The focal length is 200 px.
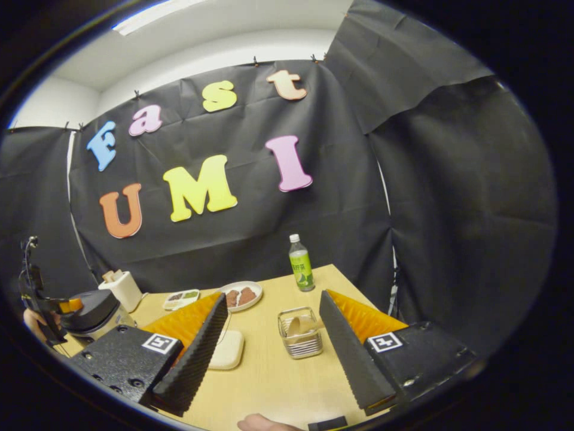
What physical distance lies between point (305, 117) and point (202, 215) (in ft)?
2.505

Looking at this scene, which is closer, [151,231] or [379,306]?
[151,231]

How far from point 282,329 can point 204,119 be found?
108.6 cm

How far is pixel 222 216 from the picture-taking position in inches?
35.07

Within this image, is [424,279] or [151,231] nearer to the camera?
[424,279]

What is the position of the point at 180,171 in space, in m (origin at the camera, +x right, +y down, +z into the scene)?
(-0.533, -0.259, 0.850)

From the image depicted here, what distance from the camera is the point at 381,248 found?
951mm

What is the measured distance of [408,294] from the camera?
846 millimetres

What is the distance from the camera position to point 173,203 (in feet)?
2.766

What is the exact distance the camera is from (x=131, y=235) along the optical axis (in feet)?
2.548

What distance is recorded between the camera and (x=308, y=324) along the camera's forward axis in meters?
0.315

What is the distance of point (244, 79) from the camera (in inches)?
33.66

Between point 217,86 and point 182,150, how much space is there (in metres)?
0.503

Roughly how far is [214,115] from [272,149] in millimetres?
396

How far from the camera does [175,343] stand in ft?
0.188

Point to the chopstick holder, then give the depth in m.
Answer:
(301,336), 0.301 m

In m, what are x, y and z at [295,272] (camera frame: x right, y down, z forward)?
(0.031, 0.210, 0.611)
